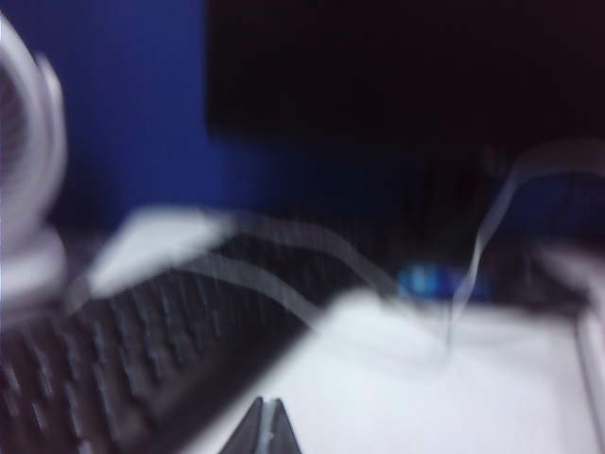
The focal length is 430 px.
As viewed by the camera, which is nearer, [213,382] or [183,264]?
[213,382]

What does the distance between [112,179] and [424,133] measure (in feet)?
1.277

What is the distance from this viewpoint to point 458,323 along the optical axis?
1.340ft

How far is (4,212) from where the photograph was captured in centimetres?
40.3

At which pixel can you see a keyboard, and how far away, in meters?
[113, 350], 0.280 meters

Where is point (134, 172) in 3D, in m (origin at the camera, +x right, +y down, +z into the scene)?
(-0.226, -0.071, 0.553)

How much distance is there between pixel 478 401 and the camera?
31.9 centimetres

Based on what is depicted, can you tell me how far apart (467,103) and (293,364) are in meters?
0.318

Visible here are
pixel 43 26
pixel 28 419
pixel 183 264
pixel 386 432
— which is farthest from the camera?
pixel 43 26

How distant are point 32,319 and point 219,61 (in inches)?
10.99

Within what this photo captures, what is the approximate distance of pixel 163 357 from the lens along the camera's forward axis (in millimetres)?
280

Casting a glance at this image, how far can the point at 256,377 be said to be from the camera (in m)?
0.310

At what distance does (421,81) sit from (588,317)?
0.945 ft

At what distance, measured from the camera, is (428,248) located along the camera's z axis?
530 mm

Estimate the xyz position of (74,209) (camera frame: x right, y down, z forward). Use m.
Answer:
(-0.309, -0.025, 0.565)

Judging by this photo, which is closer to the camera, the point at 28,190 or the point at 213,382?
the point at 213,382

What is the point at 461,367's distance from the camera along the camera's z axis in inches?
13.86

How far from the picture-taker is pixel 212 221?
55.6cm
